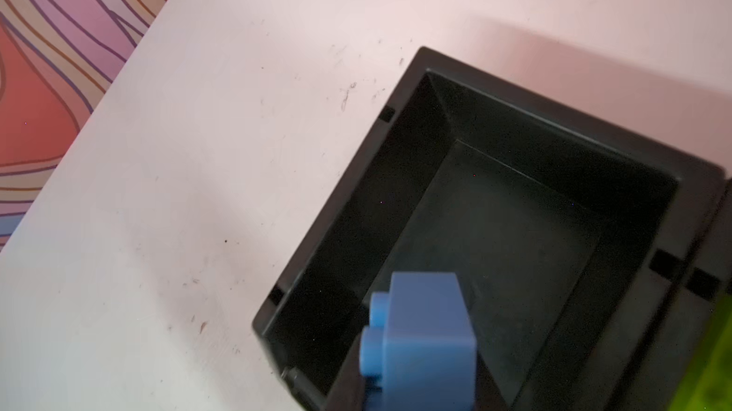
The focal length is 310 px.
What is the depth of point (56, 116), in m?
0.390
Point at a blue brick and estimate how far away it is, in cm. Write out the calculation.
Location: (430, 330)
Edge pixels: (359, 362), (477, 362)
Size in the image = 477 − 359 = 118 px
Physical size ≈ 2.7 cm
Distance = focal length × physical size / size in the image = 310 × 2.7 / 118 = 7.1 cm
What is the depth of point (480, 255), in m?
0.184
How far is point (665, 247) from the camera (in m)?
0.097
